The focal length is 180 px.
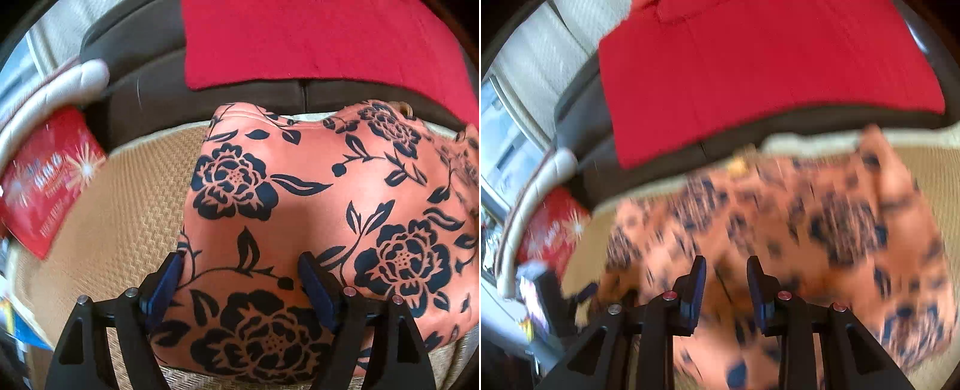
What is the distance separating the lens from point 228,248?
0.111 m

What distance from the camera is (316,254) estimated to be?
0.102 meters

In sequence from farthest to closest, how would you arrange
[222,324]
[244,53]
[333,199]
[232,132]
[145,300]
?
[244,53]
[232,132]
[333,199]
[222,324]
[145,300]

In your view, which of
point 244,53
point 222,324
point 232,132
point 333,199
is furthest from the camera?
point 244,53

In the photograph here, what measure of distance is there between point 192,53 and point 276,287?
415mm

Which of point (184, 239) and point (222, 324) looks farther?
point (184, 239)

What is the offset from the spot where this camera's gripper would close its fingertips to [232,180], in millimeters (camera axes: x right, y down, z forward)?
(-4, -53, 6)

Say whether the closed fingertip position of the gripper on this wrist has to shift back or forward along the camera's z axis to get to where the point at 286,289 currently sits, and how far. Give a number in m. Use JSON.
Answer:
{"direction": "back", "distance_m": 0.035}

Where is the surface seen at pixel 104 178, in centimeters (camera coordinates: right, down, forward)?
(-24.8, -4.9, 27.2)

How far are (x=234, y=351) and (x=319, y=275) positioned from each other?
0.201 ft

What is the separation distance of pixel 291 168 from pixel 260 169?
0.080ft

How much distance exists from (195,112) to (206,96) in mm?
39

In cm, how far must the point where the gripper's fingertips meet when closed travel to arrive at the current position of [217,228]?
2.7

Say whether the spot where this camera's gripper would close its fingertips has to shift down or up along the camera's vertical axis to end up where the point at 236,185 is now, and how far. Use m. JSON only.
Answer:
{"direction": "up", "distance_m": 0.049}

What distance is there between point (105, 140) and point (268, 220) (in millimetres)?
461

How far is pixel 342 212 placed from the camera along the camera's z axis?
0.356ft

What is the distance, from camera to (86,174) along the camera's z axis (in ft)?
0.881

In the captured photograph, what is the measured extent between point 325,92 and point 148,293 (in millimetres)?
394

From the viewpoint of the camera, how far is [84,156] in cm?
25.9

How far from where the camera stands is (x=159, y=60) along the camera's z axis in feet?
0.942

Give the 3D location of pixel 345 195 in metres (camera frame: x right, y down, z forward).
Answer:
(0.075, -0.007, 0.112)

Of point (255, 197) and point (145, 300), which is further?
point (255, 197)

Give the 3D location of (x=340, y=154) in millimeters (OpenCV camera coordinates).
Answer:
(82, -42, 128)

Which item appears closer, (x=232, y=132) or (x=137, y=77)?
(x=232, y=132)

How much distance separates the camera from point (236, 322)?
0.285ft

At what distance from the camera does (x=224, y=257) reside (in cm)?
10.9

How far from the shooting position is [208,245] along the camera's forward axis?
11.3 cm
